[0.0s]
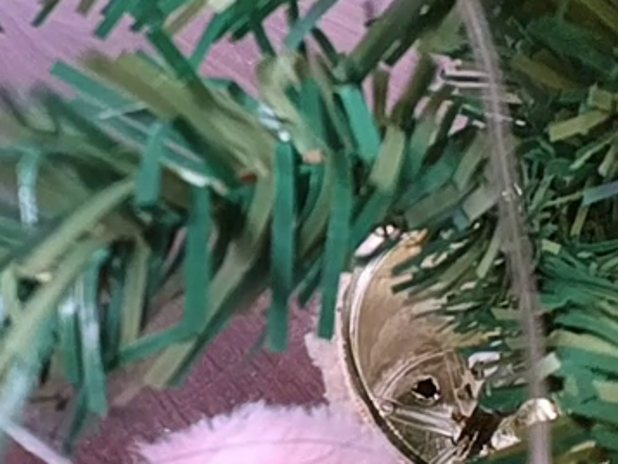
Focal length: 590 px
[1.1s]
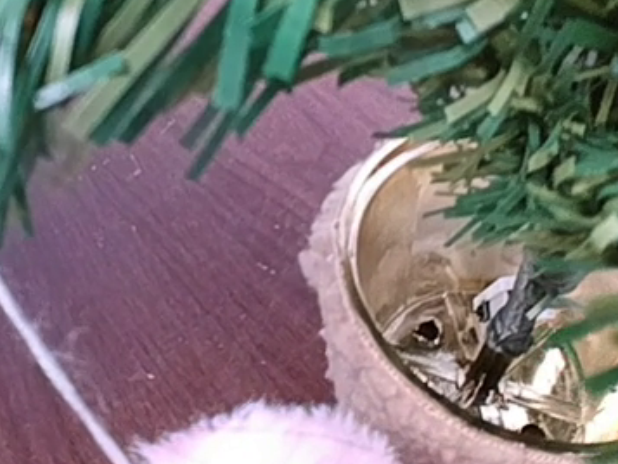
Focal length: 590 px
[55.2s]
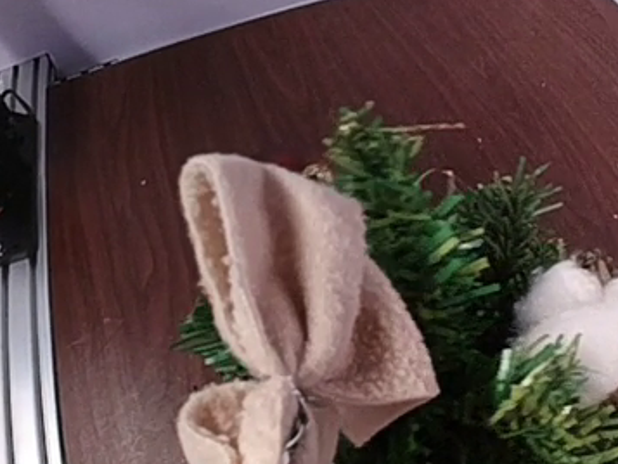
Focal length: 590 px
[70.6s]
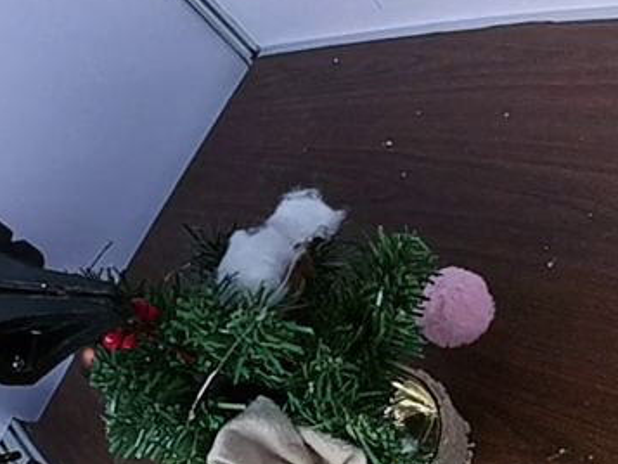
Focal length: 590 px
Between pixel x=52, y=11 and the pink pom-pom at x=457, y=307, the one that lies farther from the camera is pixel x=52, y=11.
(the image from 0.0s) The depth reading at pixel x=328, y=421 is 6.3cm.
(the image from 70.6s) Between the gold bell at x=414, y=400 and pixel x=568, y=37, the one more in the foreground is the gold bell at x=414, y=400.
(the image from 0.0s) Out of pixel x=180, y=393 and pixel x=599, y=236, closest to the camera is pixel x=599, y=236.
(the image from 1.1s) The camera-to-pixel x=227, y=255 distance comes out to 21.0cm.
